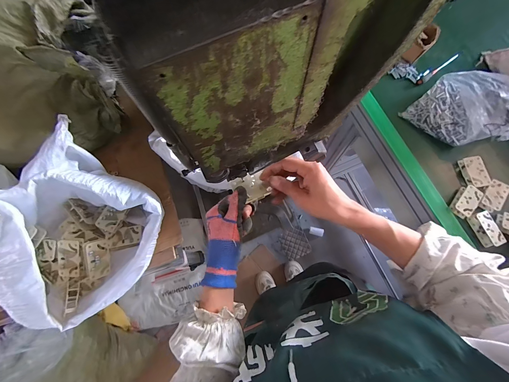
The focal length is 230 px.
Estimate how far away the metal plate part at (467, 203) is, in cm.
56.3
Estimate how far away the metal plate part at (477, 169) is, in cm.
57.8
